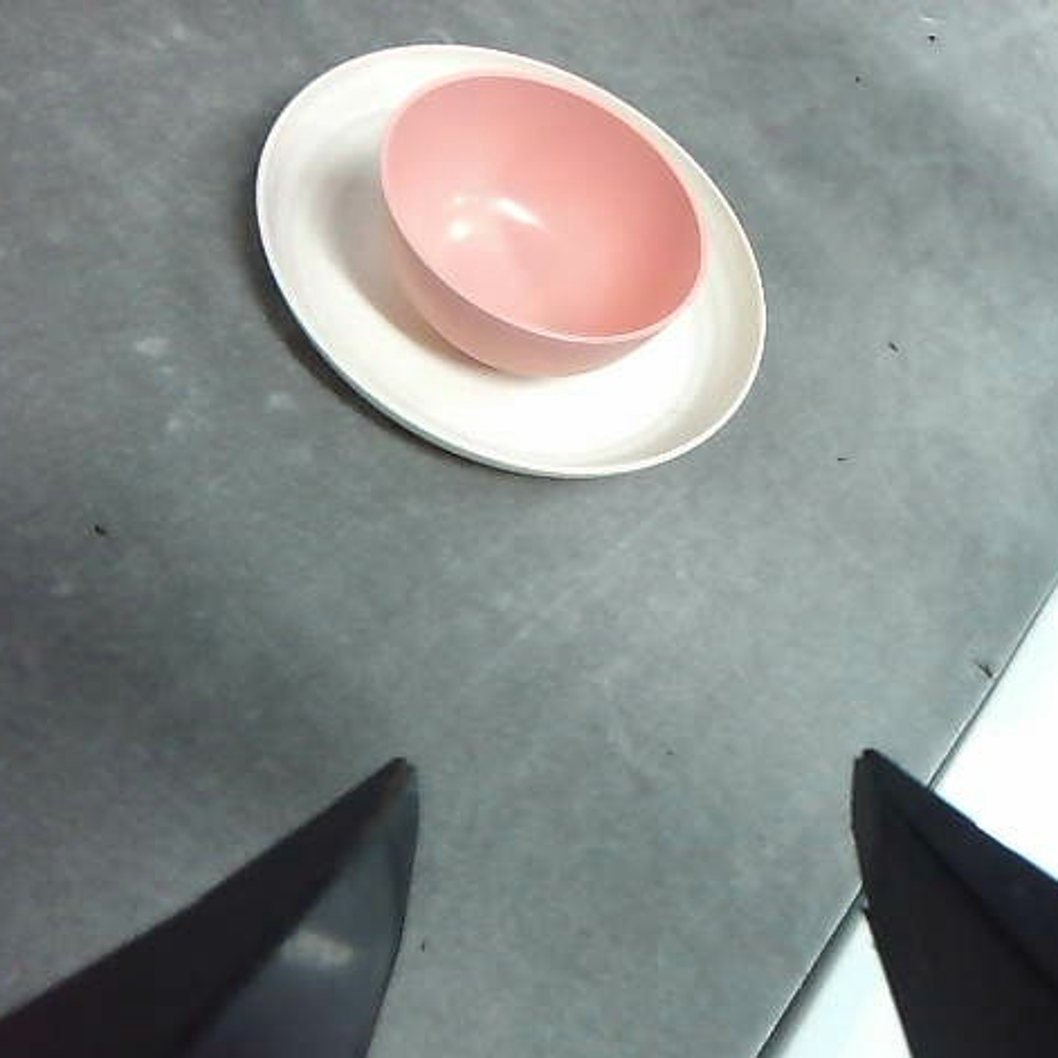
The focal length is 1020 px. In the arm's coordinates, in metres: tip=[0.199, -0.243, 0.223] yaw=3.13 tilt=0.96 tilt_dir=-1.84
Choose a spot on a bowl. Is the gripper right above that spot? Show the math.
Bowl: pixel (544, 214)
Going straight down, the gripper lands at: (396, 1011)
Gap right in the image ~ 0.019 m
Gap up in the image ~ 0.294 m
Image right, in the arm's axes = (cos(yaw), sin(yaw)) = (cos(3.13), sin(3.13)) = (-1.000, 0.012)
Image up, in the arm's axes = (-sin(yaw), cos(yaw)) = (-0.012, -1.000)
Move = gap right * image right + gap up * image up = 0.019 * (-1.000, 0.012) + 0.294 * (-0.012, -1.000) = (-0.023, -0.294) m
Goal = tip + move = (0.199, -0.243) + (-0.023, -0.294) = (0.176, -0.537) m
Distance to move = sqrt((-0.023)**2 + (-0.294)**2) = 0.295 m
Lined up (within 0.02 m)? 0.295 >= 0.02, so no
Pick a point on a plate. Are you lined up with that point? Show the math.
Plate: pixel (645, 405)
Going straight down, the gripper lands at: (396, 1011)
Gap right in the image ~ 0.067 m
Gap up in the image ~ 0.218 m
Image right, in the arm's axes = (cos(yaw), sin(yaw)) = (cos(3.13), sin(3.13)) = (-1.000, 0.012)
Image up, in the arm's axes = (-sin(yaw), cos(yaw)) = (-0.012, -1.000)
Move = gap right * image right + gap up * image up = 0.067 * (-1.000, 0.012) + 0.218 * (-0.012, -1.000) = (-0.070, -0.217) m
Goal = tip + move = (0.199, -0.243) + (-0.070, -0.217) = (0.129, -0.460) m
Distance to move = sqrt((-0.070)**2 + (-0.217)**2) = 0.228 m
Lined up (within 0.02 m)? 0.228 >= 0.02, so no
